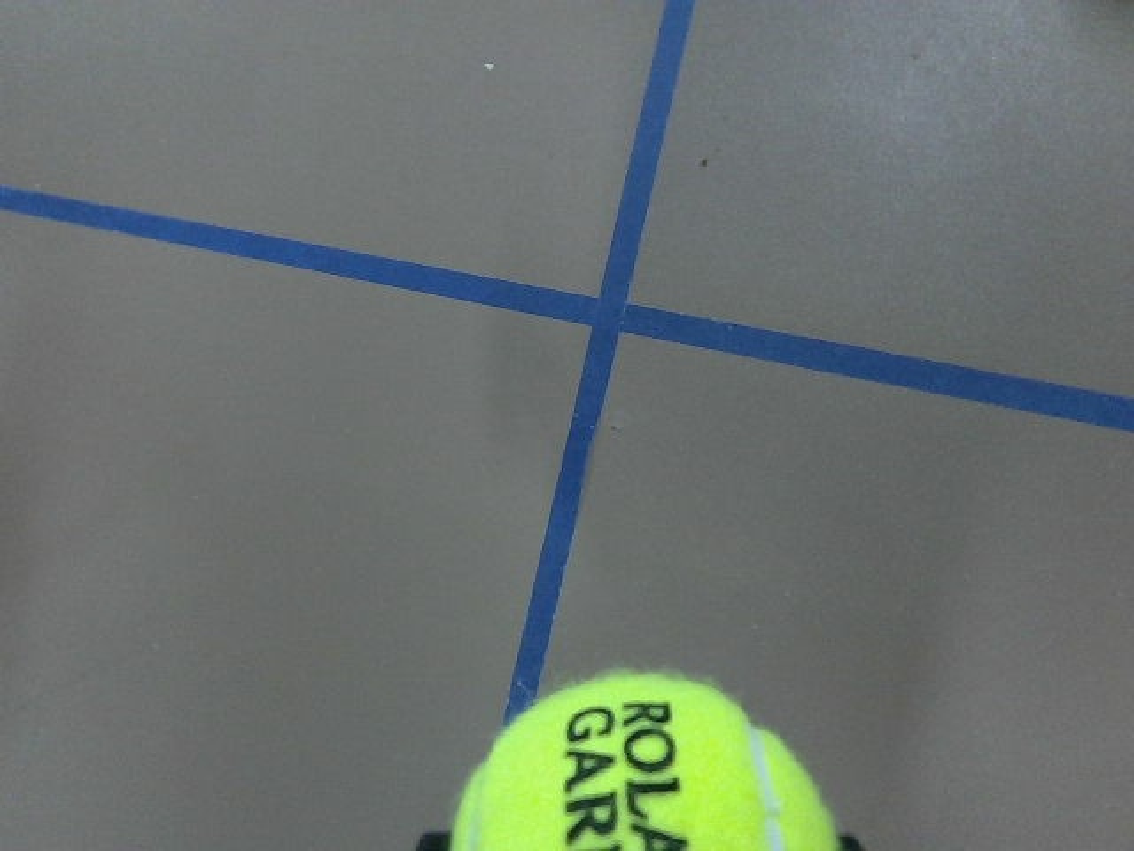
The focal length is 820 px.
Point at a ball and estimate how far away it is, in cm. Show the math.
Position in the image: (628, 761)
Opposite edges: (484, 761), (798, 761)
Apparent size = 798 - 484 = 314 px
Physical size ≈ 4.6 cm
Distance = focal length · physical size / apparent size = 820 · 4.6 / 314 = 12.0 cm
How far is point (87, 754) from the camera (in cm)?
33.6
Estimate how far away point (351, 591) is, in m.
0.310
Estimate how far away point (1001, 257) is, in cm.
26.1
